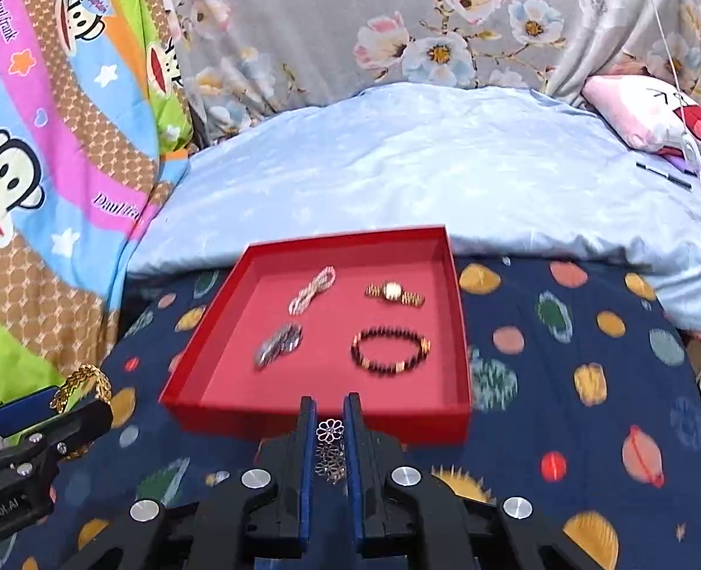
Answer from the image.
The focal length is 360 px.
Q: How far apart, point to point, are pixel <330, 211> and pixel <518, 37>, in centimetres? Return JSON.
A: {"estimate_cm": 86.9}
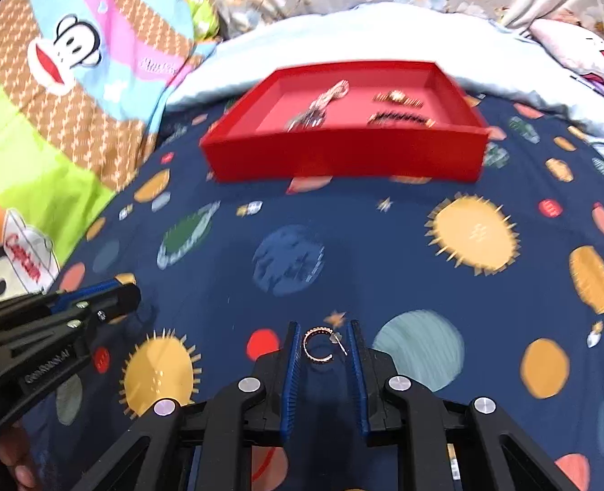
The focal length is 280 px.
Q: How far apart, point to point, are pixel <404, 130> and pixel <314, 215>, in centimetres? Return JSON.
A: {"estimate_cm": 9.2}
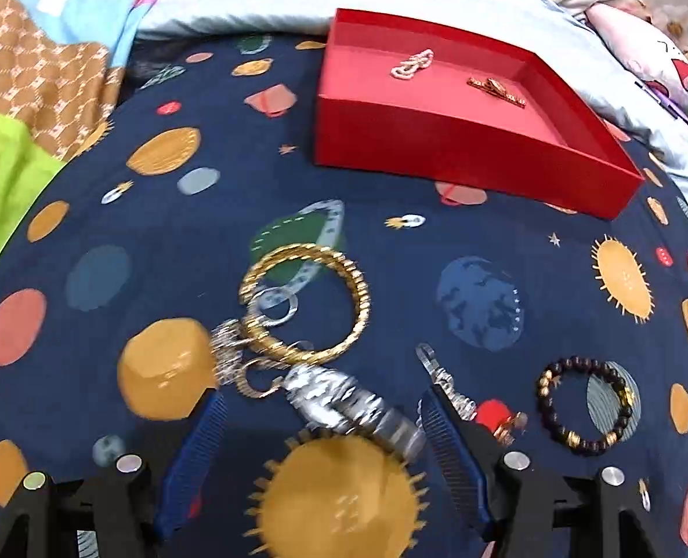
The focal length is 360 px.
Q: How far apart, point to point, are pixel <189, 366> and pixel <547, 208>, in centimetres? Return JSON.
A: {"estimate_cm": 24.1}
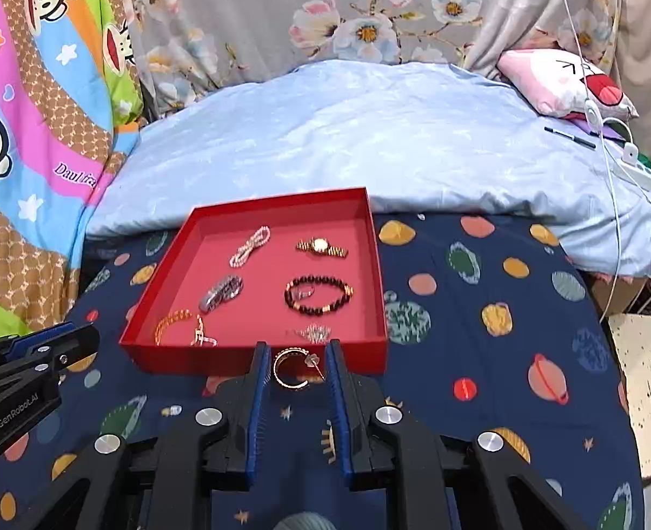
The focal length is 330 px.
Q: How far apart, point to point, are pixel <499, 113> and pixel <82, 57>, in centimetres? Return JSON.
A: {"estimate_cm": 109.6}
